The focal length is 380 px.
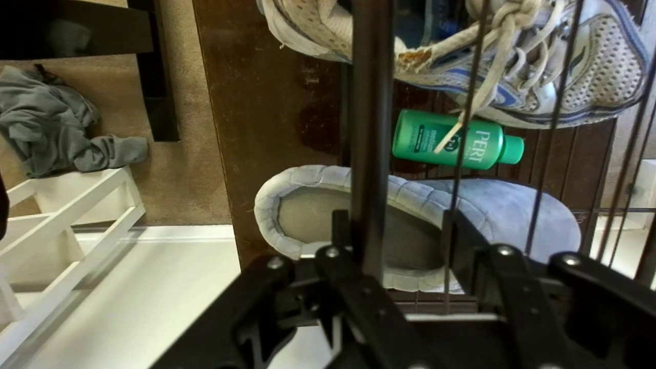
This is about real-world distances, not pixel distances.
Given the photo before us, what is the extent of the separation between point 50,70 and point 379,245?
1429 millimetres

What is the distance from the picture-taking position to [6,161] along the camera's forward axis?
127.5 cm

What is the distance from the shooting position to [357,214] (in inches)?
5.80

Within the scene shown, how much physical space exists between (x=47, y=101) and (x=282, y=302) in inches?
54.53

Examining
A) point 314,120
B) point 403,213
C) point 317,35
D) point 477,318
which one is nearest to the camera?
point 477,318

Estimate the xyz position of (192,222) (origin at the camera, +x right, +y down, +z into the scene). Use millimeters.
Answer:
(-510, 130, 1391)

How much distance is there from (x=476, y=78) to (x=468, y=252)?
0.383 feet

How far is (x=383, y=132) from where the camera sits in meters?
0.134

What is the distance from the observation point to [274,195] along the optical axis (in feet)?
0.935

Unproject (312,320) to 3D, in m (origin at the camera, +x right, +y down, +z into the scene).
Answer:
(-0.006, 0.043, 0.122)

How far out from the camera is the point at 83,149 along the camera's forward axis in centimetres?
124.6

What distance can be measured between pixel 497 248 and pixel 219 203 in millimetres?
1319

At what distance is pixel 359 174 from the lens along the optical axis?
141 millimetres

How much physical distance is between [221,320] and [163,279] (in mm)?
1169

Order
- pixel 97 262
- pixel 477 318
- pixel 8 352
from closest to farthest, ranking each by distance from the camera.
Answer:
pixel 477 318 → pixel 8 352 → pixel 97 262

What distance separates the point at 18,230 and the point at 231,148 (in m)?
0.860

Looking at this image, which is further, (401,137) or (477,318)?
(401,137)

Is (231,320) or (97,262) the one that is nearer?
(231,320)

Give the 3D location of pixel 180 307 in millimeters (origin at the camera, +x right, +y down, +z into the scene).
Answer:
(-403, 322, 1006)

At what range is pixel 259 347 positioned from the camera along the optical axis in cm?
10.1

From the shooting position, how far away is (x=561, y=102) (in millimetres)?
250

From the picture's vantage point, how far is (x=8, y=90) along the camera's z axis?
3.694ft

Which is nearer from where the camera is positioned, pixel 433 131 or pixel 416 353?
pixel 416 353
